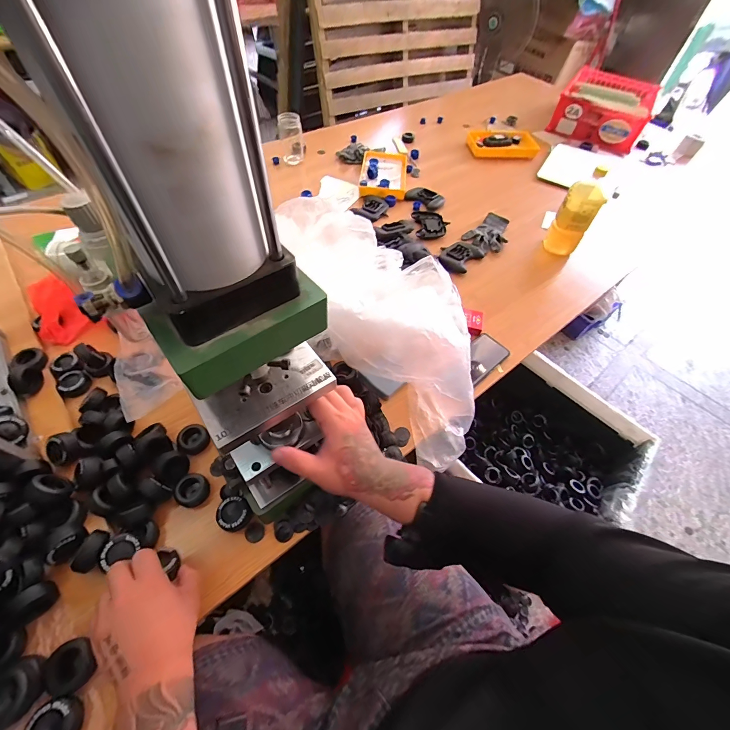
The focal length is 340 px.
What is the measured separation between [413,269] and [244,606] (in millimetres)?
1094

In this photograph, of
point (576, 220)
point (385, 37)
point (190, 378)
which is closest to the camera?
point (190, 378)

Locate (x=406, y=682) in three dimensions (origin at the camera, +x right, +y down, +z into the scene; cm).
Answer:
(5.2, 40.4, 43.1)

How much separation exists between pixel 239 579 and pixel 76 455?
31.5 centimetres

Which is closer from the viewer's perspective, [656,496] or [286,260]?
[286,260]

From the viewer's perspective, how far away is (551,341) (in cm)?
167.4

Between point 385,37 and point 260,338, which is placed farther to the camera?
point 385,37

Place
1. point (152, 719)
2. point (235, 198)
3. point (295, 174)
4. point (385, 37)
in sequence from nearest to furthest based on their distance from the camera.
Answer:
1. point (235, 198)
2. point (152, 719)
3. point (295, 174)
4. point (385, 37)

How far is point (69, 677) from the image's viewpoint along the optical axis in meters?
0.39

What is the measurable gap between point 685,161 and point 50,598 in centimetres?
197.4

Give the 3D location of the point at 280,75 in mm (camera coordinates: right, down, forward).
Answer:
(-539, -1835, 2148)

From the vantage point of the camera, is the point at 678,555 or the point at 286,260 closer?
the point at 286,260

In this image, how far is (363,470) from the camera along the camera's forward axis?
0.39m

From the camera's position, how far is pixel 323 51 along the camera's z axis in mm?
1805

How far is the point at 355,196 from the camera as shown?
42.60 inches

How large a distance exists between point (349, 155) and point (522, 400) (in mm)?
1075

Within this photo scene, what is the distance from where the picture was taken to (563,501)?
917 mm

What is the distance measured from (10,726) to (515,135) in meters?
1.89

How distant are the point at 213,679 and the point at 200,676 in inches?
0.85

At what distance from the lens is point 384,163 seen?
3.803 feet

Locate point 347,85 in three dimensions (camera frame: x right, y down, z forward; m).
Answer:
(-0.109, -1.690, 2.051)

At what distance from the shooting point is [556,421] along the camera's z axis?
45.84 inches

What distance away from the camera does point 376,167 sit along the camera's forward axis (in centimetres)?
114.2
